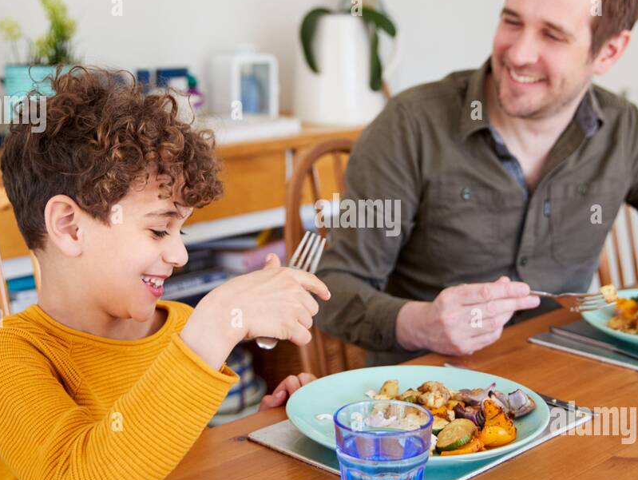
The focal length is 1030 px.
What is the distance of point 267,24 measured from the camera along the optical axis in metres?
3.22

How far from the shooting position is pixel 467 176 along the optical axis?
180cm

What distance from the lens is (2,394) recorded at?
101 centimetres

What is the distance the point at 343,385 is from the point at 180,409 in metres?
0.33

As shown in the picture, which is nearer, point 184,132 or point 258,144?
point 184,132

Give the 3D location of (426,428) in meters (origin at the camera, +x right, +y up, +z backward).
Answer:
(0.09, -0.16, -0.89)

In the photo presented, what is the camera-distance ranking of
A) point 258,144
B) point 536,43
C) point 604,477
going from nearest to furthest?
point 604,477 → point 536,43 → point 258,144

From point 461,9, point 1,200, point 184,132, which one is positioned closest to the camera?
point 184,132

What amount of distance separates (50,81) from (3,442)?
1.56ft

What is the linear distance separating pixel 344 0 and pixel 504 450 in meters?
2.34

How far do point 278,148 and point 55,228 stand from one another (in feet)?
5.11

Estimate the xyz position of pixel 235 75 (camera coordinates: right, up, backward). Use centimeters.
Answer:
(-23, 46, -289)

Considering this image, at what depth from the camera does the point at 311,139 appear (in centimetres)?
275

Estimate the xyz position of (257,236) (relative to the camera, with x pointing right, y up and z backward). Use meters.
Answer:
(-0.17, 0.01, -2.79)

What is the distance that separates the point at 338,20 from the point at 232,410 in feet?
3.81

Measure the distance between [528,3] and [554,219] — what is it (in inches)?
15.1

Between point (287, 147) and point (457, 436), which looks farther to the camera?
point (287, 147)

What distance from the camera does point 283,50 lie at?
3280 millimetres

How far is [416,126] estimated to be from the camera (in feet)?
5.93

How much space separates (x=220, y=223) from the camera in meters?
2.62

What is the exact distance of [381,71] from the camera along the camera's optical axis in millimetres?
3091

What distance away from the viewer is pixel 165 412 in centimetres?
94

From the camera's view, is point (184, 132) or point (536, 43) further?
point (536, 43)
